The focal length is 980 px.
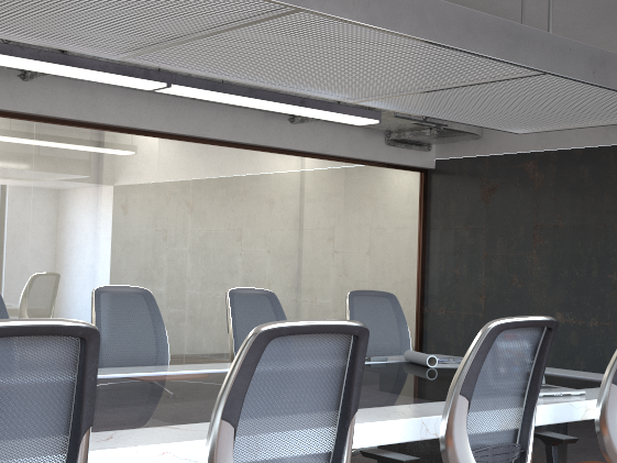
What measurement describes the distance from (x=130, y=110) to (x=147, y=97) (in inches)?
8.7

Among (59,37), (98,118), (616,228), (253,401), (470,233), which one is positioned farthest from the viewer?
(470,233)

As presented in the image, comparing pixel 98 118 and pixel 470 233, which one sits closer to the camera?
pixel 98 118

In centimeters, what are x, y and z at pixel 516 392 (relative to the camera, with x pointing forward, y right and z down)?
(366, 76, 59)

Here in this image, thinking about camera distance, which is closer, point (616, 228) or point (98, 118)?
point (98, 118)

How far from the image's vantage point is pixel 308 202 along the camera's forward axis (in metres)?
9.68

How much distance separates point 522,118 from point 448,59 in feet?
5.99

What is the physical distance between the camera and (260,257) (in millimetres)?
9251

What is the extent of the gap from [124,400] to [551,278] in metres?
6.55

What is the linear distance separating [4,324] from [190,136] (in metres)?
6.68

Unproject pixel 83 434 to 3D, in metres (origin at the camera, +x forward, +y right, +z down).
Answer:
(2.37, -0.55, 0.50)

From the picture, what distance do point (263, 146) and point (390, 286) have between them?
226 cm

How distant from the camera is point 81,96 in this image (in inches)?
308

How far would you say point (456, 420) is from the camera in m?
3.38

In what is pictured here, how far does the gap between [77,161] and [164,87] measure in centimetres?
190

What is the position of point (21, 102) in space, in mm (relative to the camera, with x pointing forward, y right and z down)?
(7467, -2237, -1004)

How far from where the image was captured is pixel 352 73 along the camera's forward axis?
505 centimetres

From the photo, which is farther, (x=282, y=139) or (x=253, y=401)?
(x=282, y=139)

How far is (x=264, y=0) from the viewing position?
3637 millimetres

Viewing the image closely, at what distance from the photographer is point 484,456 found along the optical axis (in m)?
3.46

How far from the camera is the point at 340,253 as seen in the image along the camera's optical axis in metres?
9.97

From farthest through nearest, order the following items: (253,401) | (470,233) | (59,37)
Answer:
(470,233), (59,37), (253,401)

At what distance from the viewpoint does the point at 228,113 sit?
8843 mm
